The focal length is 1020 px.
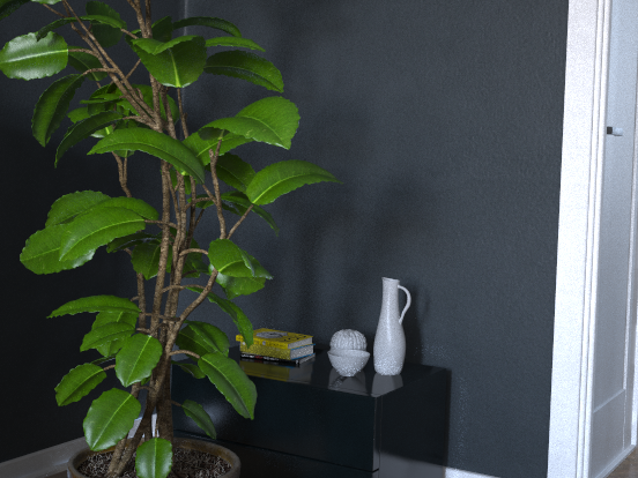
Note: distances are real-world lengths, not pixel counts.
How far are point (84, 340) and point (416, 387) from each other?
1019 millimetres

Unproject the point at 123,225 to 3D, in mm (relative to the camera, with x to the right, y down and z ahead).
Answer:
(-399, -28, 2085)

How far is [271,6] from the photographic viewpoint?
10.9 feet

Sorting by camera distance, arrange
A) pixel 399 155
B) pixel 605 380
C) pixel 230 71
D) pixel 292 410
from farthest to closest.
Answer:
pixel 605 380 → pixel 399 155 → pixel 292 410 → pixel 230 71

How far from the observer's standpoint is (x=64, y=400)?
2.30 meters

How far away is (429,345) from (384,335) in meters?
0.29

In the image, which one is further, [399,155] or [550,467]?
[399,155]

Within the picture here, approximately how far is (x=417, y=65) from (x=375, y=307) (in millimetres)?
759

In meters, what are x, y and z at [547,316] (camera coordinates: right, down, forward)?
(0.65, 0.22, 2.93)

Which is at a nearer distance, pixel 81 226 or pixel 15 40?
pixel 81 226

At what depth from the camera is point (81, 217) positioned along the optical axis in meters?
2.11

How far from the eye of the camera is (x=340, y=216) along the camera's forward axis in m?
3.24

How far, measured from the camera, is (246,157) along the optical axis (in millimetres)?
3411

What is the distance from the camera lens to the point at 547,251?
2913 millimetres

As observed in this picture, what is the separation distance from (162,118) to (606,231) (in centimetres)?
160

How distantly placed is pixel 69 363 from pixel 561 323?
1477mm

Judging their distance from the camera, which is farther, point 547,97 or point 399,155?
point 399,155

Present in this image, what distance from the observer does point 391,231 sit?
3.16 m

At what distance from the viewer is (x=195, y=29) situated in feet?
11.4

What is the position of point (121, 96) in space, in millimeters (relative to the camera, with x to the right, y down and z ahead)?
(-442, -320, 2282)

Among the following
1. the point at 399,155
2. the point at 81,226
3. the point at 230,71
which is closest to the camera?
the point at 81,226

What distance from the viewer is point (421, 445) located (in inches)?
114

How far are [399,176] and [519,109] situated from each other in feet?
1.40
